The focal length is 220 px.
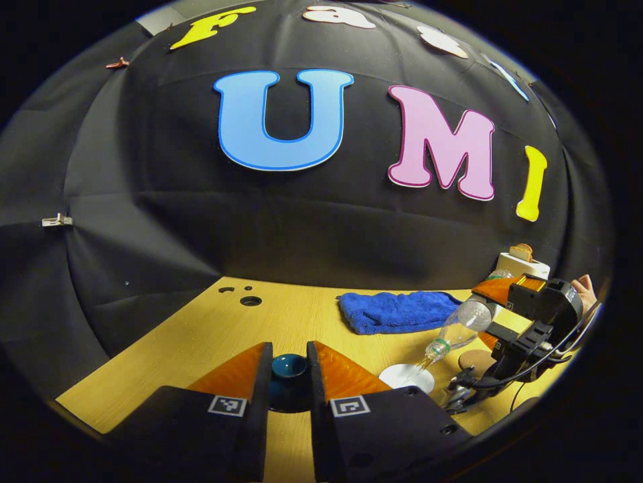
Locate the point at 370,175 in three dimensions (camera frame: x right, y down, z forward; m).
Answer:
(0.109, -0.160, 0.438)

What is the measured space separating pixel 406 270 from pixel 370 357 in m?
0.305

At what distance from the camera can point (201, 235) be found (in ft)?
1.655

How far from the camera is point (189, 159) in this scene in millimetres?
404

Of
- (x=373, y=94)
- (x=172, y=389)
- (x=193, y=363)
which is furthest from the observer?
(x=373, y=94)

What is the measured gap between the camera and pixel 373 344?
346mm

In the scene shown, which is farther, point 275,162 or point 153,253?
point 153,253

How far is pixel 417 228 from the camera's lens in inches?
19.14

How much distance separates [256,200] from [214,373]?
0.431 metres

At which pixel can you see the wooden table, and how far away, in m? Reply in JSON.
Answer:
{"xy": [231, 335], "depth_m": 0.324}

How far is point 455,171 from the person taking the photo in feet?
1.372

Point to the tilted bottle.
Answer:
[459,329]

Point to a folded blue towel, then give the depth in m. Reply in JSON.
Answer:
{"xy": [397, 312], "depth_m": 0.431}

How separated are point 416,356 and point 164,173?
0.718m

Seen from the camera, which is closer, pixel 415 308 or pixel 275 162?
pixel 275 162

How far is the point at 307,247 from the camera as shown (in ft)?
1.702

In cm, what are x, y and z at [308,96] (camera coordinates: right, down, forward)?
(-1.1, -35.6, 36.7)

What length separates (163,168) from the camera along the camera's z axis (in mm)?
403

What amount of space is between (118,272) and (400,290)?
0.813 meters

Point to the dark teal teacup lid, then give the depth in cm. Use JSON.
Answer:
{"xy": [288, 371], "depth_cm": 10.7}

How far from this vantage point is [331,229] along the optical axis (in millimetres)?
493
